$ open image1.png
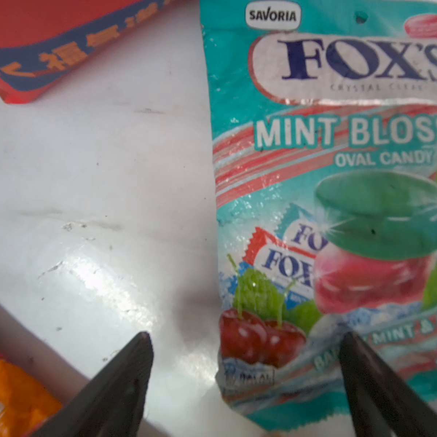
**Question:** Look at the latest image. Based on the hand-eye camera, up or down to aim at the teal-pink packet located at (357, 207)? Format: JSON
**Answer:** {"value": "up"}

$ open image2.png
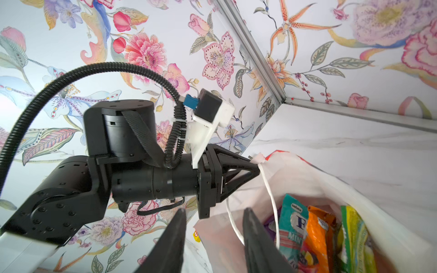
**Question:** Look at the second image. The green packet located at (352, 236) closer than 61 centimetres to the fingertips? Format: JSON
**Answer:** {"value": true}

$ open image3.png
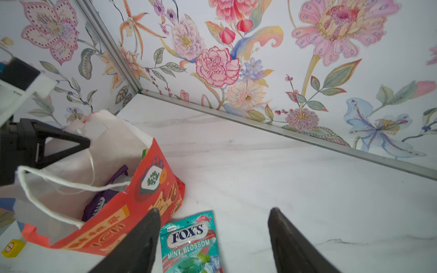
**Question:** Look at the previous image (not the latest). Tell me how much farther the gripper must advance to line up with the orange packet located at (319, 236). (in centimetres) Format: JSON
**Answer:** {"value_cm": 7.2}

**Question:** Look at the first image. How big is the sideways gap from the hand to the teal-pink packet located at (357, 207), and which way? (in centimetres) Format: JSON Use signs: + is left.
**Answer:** {"left_cm": -4.0}

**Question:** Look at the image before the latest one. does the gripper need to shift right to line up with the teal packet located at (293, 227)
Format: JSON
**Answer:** {"value": true}

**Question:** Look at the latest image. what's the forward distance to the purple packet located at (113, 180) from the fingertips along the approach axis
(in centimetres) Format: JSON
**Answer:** {"value_cm": 21.9}

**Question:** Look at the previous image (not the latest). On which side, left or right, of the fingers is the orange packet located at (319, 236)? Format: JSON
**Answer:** {"value": "right"}

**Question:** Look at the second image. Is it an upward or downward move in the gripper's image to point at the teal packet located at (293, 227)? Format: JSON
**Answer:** {"value": "down"}

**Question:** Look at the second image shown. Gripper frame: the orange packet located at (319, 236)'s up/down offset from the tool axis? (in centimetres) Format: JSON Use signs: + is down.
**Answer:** {"down_cm": 13.7}

